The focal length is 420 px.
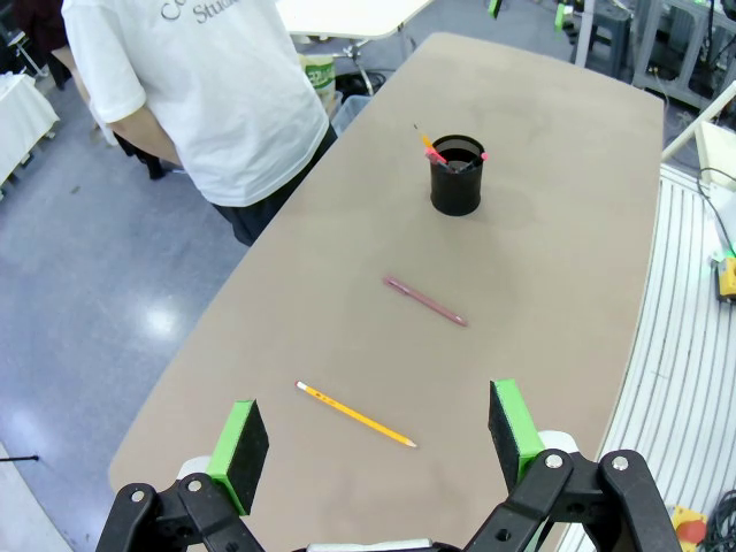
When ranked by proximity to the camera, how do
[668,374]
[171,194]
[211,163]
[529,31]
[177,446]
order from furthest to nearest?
[529,31]
[171,194]
[211,163]
[668,374]
[177,446]

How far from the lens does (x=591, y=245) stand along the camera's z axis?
0.591 metres

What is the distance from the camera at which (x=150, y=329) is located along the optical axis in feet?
5.813

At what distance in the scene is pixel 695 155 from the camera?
169.4 cm

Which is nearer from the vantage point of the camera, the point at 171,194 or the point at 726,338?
the point at 726,338

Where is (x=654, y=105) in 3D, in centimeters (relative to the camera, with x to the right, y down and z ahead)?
(64.1, -40.3, 72.6)

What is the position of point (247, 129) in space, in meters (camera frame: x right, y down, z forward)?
(-0.245, -0.307, 0.767)

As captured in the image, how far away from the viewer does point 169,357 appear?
1.688 m

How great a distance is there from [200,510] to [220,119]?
776 millimetres

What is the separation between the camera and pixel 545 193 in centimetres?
64.9

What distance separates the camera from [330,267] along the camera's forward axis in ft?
2.098

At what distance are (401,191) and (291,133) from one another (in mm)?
323

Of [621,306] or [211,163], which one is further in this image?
[211,163]

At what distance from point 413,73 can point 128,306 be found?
1757 mm

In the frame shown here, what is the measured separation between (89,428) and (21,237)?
6.016 ft

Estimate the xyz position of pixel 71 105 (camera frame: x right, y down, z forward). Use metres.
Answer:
(-3.095, -1.844, 3.233)

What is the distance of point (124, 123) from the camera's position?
0.667 meters

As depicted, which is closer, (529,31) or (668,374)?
(668,374)

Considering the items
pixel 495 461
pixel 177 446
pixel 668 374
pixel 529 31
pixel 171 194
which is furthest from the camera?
pixel 529 31

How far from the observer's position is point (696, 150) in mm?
1718

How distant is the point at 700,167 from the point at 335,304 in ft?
3.787

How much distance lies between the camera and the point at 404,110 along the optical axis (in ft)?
2.602

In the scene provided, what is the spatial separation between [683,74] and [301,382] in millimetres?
2541
